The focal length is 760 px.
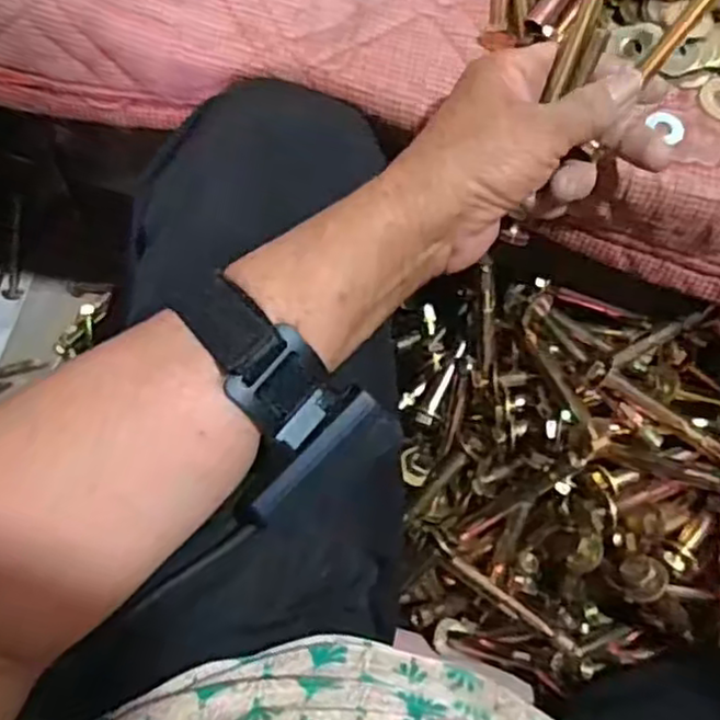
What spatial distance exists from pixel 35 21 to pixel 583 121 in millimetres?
300

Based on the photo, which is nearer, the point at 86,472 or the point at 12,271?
the point at 86,472

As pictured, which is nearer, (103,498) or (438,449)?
(103,498)

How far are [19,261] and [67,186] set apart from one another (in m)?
0.102

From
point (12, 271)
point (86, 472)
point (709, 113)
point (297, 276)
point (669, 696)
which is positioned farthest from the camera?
point (12, 271)

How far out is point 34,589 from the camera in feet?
0.833

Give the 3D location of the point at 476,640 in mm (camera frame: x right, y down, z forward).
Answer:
(78, 188, 537)

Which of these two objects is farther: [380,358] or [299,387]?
[380,358]

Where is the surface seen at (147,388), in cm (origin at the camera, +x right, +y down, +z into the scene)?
(-7.7, 1.0, 27.5)

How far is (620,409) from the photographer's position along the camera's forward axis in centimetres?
45.7

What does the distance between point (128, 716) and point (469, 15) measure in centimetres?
36.9

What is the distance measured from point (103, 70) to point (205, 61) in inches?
2.79

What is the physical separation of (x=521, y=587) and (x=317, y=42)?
35.6cm

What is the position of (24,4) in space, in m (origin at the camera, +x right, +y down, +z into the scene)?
(-0.185, -0.195, 0.395)

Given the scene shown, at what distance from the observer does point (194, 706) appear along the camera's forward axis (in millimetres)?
320

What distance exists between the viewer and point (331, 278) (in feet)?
0.976

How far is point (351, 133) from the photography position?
0.379 meters

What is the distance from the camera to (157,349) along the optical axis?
0.914 ft

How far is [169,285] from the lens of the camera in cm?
34.4

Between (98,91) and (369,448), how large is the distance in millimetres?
256

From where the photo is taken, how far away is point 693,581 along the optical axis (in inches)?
19.29

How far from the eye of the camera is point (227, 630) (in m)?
0.347

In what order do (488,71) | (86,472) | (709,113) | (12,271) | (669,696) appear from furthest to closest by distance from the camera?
(12,271) > (669,696) > (709,113) > (488,71) > (86,472)
